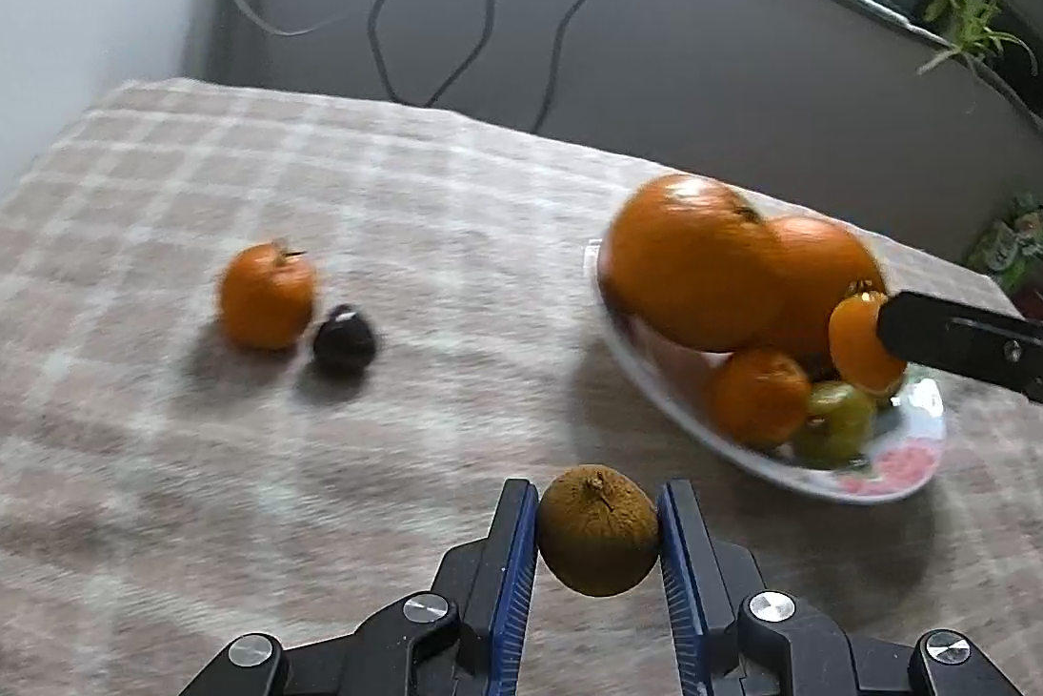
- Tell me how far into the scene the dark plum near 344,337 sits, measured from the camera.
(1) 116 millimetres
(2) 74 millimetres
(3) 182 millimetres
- (3) 182 millimetres
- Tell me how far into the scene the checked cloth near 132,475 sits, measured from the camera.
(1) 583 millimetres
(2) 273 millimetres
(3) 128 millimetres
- (3) 128 millimetres
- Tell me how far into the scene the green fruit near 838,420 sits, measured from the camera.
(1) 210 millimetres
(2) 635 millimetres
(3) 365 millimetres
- (1) 210 millimetres
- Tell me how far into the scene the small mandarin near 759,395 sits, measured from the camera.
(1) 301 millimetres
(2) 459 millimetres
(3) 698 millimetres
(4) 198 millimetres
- (4) 198 millimetres
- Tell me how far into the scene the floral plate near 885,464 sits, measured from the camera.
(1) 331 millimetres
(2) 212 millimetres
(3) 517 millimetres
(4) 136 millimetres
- (2) 212 millimetres
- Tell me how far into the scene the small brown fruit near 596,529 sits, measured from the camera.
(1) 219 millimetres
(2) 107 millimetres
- (2) 107 millimetres
